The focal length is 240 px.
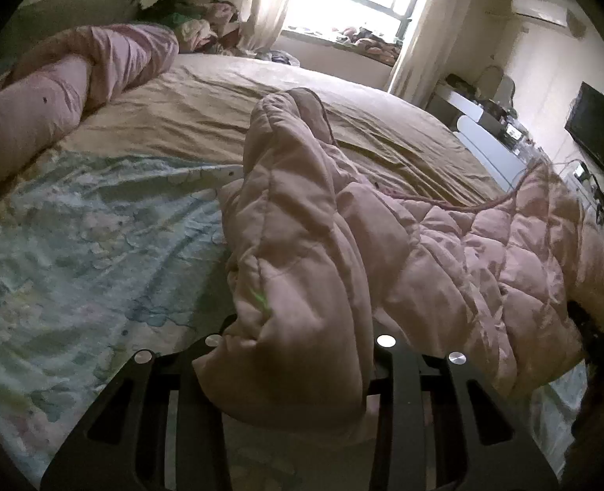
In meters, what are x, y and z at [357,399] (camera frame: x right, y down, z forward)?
(0.018, 0.049, 0.064)

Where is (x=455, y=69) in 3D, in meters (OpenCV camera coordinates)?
(1.723, -1.925, 1.727)

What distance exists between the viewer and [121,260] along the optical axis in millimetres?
220

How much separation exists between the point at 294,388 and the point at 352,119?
73.3cm

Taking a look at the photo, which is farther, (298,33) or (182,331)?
(298,33)

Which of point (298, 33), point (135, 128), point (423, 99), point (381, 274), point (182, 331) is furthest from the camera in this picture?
point (423, 99)

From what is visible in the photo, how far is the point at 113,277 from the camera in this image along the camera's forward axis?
205 mm

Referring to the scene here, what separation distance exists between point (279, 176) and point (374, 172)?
0.417 meters

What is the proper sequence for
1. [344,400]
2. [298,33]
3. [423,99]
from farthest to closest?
[423,99] → [298,33] → [344,400]

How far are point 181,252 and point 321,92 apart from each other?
2.737 ft

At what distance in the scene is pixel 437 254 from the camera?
5.90 inches

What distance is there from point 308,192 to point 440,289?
0.340ft

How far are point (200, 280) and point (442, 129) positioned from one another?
1.296 m

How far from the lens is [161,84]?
58.9 centimetres

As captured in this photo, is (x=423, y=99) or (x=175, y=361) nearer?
(x=175, y=361)

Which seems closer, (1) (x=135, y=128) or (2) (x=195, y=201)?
(2) (x=195, y=201)

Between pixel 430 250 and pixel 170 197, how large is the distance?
1.023 feet

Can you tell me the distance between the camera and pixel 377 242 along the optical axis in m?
0.147

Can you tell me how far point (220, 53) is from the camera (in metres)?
1.246

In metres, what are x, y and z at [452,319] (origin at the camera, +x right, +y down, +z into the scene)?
(0.094, 0.047, 0.125)

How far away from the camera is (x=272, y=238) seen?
0.084m

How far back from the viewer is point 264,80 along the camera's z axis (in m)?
0.761

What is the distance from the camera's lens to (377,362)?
0.248 feet
